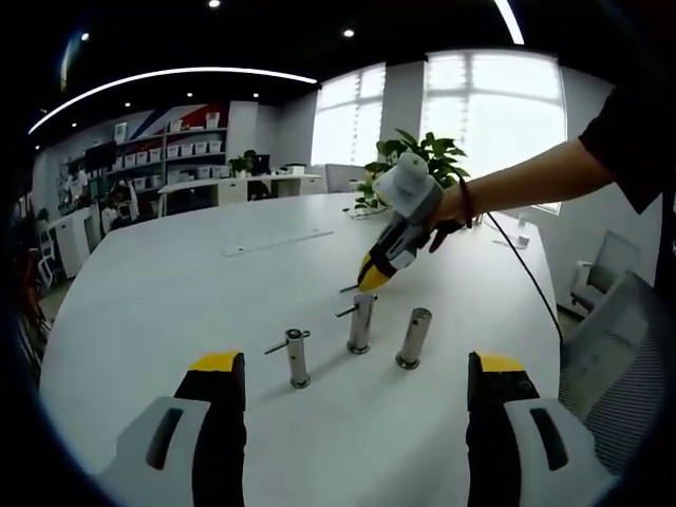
The distance between the lens and the spot at pixel <482, 346> is 228 mm.
Measured point to point, the spot at pixel <219, 142> and the spot at pixel <482, 346> are 5745 mm apart.
Out of the spot at pixel <455, 208> and the spot at pixel <219, 142>, closest to the camera is the spot at pixel <455, 208>.
Depth-wise, the spot at pixel <383, 117> exceeds the spot at pixel <351, 286> by 2381 mm.
The image puts the spot at pixel <193, 261> at a depth of 371 mm.
In this image, the depth of the spot at pixel <345, 86> is roughly 3232 mm.
A straight line from the spot at pixel <383, 117> to the spot at pixel <351, 286> would be 3160 mm long.
